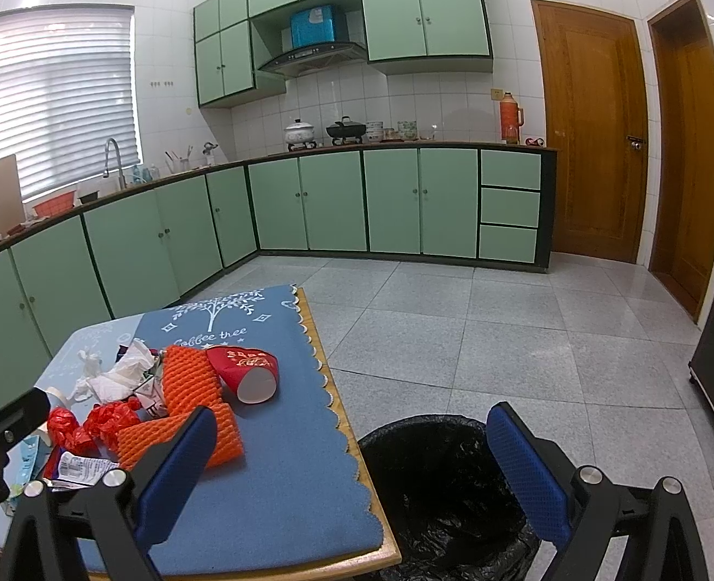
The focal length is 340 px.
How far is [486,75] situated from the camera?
1.96m

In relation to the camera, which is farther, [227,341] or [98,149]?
[98,149]

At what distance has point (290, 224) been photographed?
8.017ft

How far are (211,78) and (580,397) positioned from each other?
3232mm

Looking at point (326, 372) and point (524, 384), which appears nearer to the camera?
point (326, 372)

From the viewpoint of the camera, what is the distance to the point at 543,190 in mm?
1699

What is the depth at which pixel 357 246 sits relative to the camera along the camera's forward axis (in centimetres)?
232.4

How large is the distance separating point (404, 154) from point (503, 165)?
23.70 inches

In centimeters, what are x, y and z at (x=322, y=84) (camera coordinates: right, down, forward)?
(-27.7, -172.8, 241.5)

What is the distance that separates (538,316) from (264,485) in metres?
1.54

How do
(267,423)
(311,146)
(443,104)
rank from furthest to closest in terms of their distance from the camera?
(311,146), (443,104), (267,423)

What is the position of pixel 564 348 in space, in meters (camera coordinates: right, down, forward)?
(0.877, 0.231, 1.202)

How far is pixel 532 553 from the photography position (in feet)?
1.08

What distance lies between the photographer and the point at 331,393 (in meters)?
0.40

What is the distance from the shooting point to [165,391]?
0.31 metres

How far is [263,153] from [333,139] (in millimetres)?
912

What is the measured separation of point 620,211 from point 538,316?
1.48 m

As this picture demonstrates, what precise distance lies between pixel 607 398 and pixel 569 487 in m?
1.24

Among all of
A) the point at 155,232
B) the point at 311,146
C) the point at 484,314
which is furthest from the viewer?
the point at 311,146

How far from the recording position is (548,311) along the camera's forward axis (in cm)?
148.0

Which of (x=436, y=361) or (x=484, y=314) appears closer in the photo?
(x=436, y=361)

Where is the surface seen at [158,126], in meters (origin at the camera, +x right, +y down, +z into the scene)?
(-1.539, -1.316, 2.060)

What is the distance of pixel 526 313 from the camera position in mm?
1489
